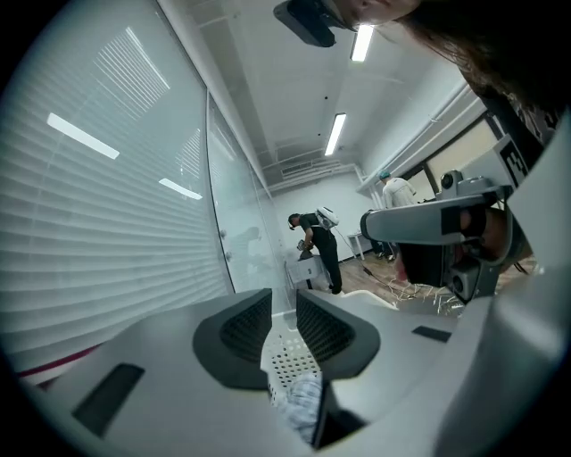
- What's the camera's distance to the spot at pixel (297, 139), in m? Round it.
- ~3.3 meters.
- How far is the spot at pixel (396, 133) from where the picture was taken, in m? Round it.
- ~2.4 meters.
- What distance is the spot at pixel (336, 272) from the camera at, in m? Round it.
- ~2.1 meters.
- In the actual world, the spot at pixel (313, 169) is how far from the spot at pixel (225, 241), in m? Round it.
- ~4.5 meters.
- Can you tell if the spot at pixel (318, 190) is more than 3.1 meters away from the camera? Write 1 for yes and 0 for no.
- 1
- The spot at pixel (225, 241) or the spot at pixel (313, 169), which one's closer?
- The spot at pixel (225, 241).
- Camera distance of the spot at pixel (190, 148), in m? Round it.
- ~0.5 meters.
